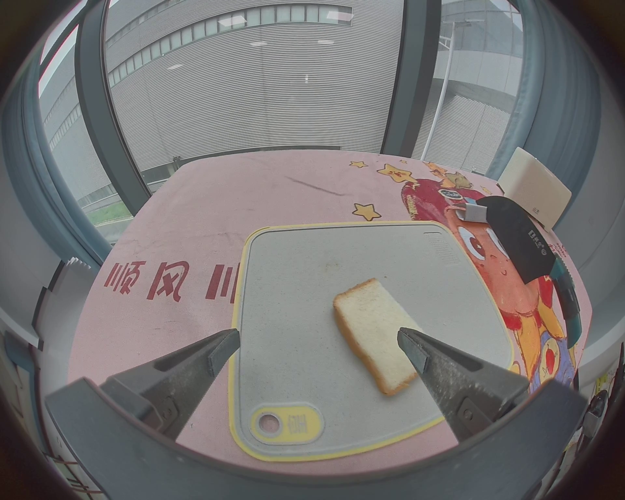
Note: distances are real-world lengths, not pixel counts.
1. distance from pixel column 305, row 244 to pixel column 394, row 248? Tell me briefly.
The distance is about 9.5 cm.
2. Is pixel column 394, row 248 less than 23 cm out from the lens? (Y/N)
Y
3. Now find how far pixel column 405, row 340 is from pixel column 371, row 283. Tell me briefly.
Around 5.6 cm.
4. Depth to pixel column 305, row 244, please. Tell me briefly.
About 17.4 cm.
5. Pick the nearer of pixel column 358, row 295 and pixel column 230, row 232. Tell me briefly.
Pixel column 358, row 295 sits closer.
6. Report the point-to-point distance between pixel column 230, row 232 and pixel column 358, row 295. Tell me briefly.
I get 15.4 cm.
